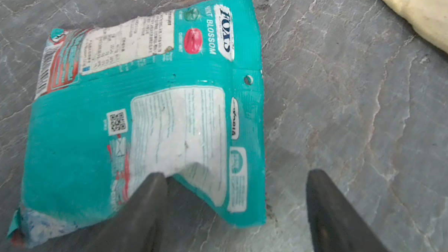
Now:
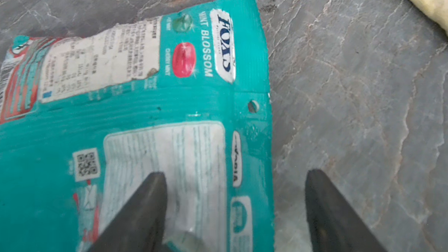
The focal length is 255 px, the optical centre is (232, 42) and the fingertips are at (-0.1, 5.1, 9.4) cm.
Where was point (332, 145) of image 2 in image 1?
[315, 118]
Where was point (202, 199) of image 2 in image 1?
[207, 140]
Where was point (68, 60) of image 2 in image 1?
[102, 42]
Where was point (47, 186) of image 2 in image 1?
[86, 139]
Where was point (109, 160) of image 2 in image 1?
[134, 117]
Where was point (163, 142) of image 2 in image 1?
[178, 99]
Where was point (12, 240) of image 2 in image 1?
[59, 181]
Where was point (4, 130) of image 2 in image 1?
[51, 97]
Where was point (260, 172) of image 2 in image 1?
[254, 132]
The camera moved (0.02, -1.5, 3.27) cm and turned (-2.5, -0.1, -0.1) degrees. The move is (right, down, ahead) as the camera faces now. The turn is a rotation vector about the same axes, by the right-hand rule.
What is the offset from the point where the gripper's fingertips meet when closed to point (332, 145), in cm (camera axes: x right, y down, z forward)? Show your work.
Match in image 1: (315, 118)
Lens distortion: small
Without the rotation = (315, 118) rotated by (2.5, 0.1, 0.1) degrees = (314, 106)
Parallax in y = 106 − 145 = -39 px
Pixels from centre = 106 − 42 = 64 px
Depth = (focal length × move down − pixels from centre × move ahead) / parallax = (255 × (-1.5) − 64 × 3.27) / (-39) = (-382.5 − 209.28) / (-39) = -591.78 / (-39) = 15.2 cm
Right of the camera ≈ 5.9 cm
Down from the camera ≈ 5.8 cm
Offset = (right, down, depth) − fingertips = (5.9, 5.8, 15.2) − (-0.1, 5.1, 9.4) = (6.0, 0.7, 5.8) cm
If I closed now, would that point be between the fingertips? no
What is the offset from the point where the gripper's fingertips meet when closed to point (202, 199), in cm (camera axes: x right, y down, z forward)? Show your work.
Match in image 1: (207, 140)
Lens distortion: small
Without the rotation = (207, 140) rotated by (2.5, 0.1, 0.1) degrees = (208, 127)
Parallax in y = 127 − 199 = -72 px
Pixels from centre = 127 − 42 = 85 px
Depth = (focal length × move down − pixels from centre × move ahead) / parallax = (255 × (-1.5) − 85 × 3.27) / (-72) = (-382.5 − 277.95) / (-72) = -660.45 / (-72) = 9.2 cm
Right of the camera ≈ -1.1 cm
Down from the camera ≈ 5.3 cm
Offset = (right, down, depth) − fingertips = (-1.1, 5.3, 9.2) − (-0.1, 5.1, 9.4) = (-1.0, 0.2, -0.2) cm
If I closed now, would that point be between the fingertips? yes
